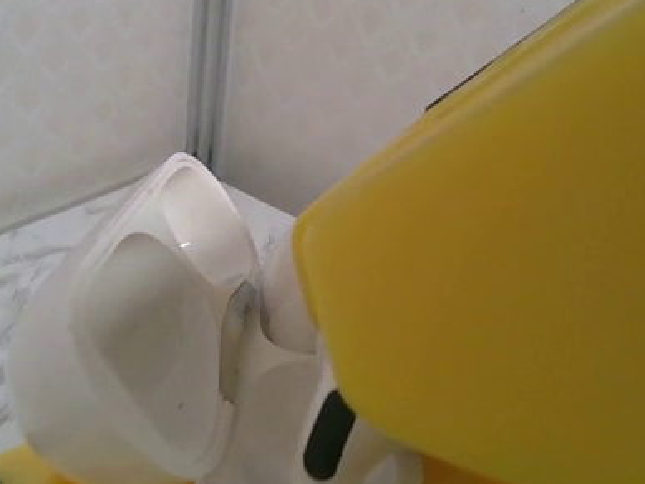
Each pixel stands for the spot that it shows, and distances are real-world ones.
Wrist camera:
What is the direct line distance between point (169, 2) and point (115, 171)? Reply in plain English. Measured point to point, point (169, 2) and point (115, 171) are 213 mm apart.
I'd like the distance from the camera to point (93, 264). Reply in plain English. In this image, the depth of point (93, 264) is roughly 57 mm.
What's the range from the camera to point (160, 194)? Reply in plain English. The camera depth at point (160, 194) is 79 mm.
